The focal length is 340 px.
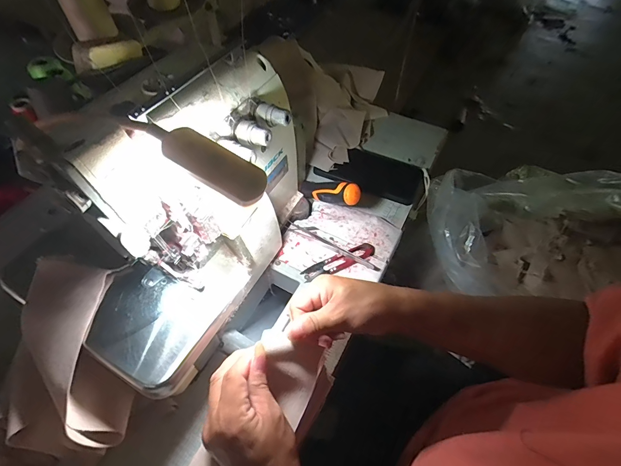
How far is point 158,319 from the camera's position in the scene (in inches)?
11.71

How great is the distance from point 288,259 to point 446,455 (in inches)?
10.84

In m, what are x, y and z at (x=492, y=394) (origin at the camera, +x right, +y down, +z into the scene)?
(0.218, 0.195, 0.406)

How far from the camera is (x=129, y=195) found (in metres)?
0.252

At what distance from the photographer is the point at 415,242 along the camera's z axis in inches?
24.14

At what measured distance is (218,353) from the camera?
38.2 centimetres

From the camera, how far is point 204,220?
1.009 feet

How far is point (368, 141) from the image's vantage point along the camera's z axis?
60.5 cm

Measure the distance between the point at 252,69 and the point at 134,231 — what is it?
0.643 ft

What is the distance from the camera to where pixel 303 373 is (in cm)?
30.9

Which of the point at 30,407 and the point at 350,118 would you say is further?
the point at 350,118

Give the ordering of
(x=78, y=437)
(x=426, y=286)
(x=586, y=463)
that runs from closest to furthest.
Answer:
(x=586, y=463) < (x=78, y=437) < (x=426, y=286)

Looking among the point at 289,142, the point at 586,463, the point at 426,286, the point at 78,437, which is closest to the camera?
the point at 586,463

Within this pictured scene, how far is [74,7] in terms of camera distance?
0.430 metres

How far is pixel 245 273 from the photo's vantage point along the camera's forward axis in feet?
1.273

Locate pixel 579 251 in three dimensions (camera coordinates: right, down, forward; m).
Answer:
(0.351, 0.024, 0.444)

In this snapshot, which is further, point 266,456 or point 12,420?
point 12,420

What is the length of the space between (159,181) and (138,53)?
0.575 feet

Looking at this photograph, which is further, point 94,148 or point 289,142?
point 289,142

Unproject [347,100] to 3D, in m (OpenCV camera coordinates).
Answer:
(0.065, -0.238, 0.605)

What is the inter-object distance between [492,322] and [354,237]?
0.214 m

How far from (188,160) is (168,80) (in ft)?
0.406

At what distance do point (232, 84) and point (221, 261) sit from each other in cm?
17.9
